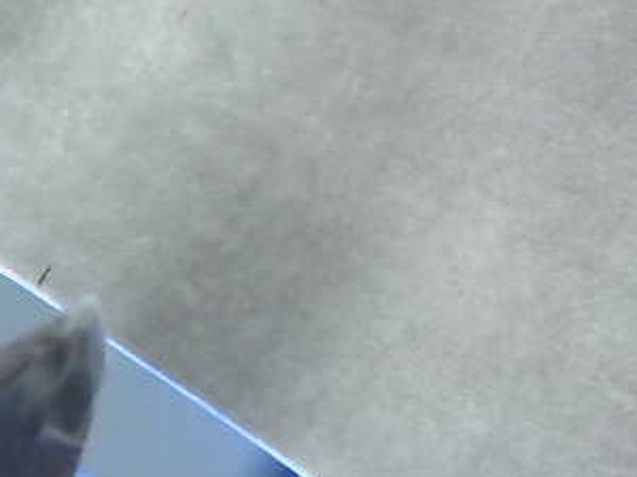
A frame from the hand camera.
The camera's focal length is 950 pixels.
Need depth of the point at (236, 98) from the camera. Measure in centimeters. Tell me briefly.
44.6 centimetres from the camera.
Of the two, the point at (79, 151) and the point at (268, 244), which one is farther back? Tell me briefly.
The point at (79, 151) is farther.
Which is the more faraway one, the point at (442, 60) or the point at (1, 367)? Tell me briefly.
The point at (442, 60).
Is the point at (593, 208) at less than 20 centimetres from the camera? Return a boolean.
False
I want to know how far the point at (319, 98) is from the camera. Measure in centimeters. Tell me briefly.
The point at (319, 98) sits about 42.6 centimetres away.
